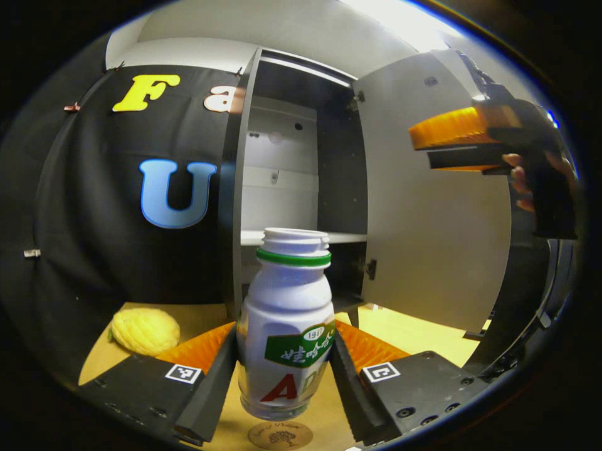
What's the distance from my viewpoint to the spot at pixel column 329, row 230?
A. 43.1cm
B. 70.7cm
B
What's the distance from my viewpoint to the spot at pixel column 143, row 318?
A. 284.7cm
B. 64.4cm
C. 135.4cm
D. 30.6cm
D
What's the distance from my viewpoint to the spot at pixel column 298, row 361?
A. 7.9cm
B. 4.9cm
A
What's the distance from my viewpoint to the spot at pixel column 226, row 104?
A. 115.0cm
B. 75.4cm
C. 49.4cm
B
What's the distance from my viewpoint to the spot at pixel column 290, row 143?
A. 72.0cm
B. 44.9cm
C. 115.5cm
A
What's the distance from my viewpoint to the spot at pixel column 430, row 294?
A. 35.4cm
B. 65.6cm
A
